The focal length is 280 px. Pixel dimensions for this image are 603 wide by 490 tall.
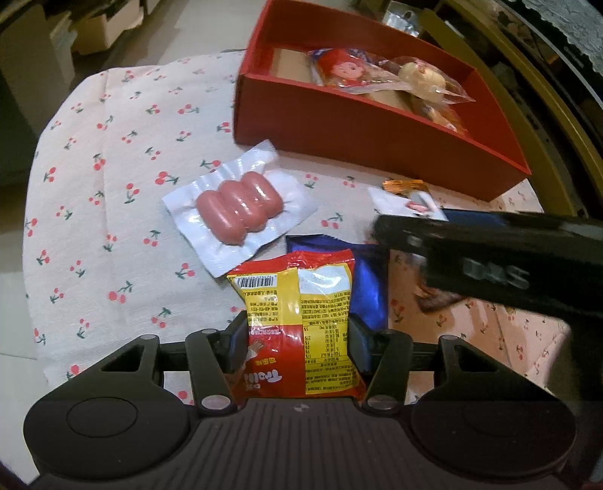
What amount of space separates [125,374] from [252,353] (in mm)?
72

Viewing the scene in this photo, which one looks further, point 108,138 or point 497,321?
point 497,321

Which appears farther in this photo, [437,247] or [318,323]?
[318,323]

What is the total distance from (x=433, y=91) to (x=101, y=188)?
336mm

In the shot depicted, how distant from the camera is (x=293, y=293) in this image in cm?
14.3

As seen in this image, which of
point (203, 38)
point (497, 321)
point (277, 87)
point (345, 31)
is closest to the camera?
point (277, 87)

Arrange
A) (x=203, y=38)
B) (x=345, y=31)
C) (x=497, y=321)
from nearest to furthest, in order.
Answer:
(x=497, y=321)
(x=345, y=31)
(x=203, y=38)

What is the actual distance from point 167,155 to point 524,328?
1.273 feet

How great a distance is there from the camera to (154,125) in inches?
7.83

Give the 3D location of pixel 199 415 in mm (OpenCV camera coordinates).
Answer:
(-24, 38, 56)

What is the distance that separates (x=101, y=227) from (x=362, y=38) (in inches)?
13.34

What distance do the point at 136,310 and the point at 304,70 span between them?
286 millimetres

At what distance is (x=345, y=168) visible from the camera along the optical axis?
9.05 inches

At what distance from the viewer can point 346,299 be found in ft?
0.476

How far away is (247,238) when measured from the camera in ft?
0.605

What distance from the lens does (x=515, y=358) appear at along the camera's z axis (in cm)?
21.5

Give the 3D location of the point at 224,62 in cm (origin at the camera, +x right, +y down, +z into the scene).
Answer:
(-8.1, -20.4, 24.1)

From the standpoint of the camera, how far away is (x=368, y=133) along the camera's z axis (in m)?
0.196

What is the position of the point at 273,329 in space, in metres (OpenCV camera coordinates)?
(-0.013, 0.036, 0.133)

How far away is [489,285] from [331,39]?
333 millimetres

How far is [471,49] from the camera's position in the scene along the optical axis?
0.415 metres

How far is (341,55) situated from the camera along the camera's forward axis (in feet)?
0.715

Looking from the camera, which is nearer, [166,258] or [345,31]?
[166,258]
